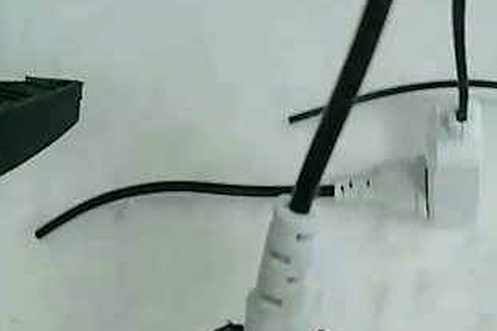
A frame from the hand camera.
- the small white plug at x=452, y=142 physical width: 1.9 centimetres
